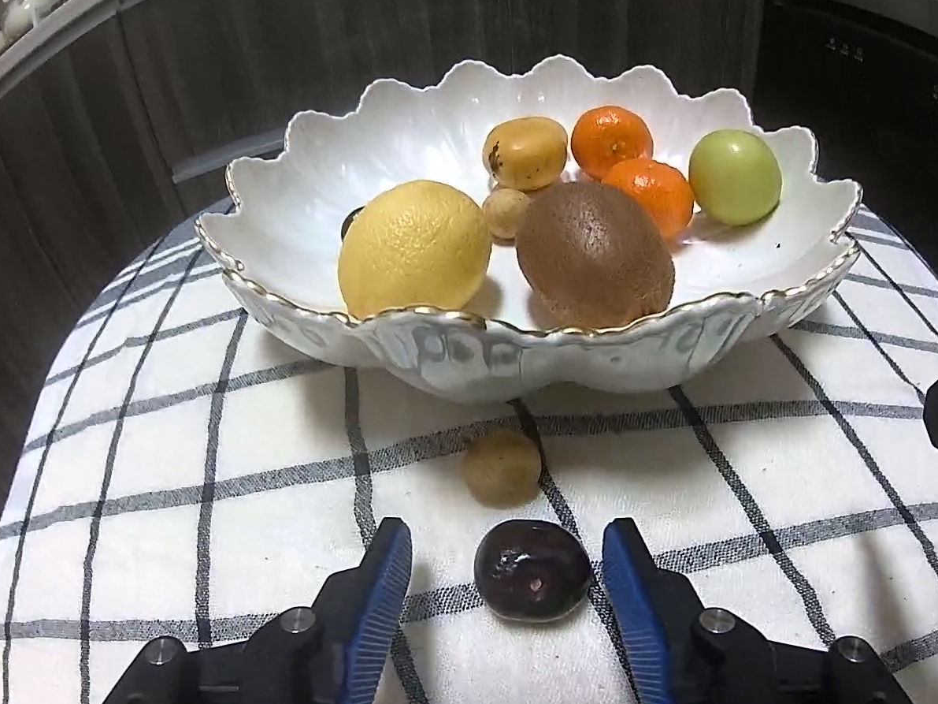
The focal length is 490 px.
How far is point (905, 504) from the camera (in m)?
0.131
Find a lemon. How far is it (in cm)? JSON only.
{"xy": [413, 248], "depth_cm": 15.3}
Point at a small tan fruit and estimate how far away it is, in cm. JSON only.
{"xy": [502, 467], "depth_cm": 13.8}
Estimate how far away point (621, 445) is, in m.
0.160
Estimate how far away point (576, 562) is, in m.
0.114
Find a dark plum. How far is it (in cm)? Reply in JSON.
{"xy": [532, 573], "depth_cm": 11.1}
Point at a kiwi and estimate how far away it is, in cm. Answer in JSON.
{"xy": [595, 256], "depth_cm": 14.8}
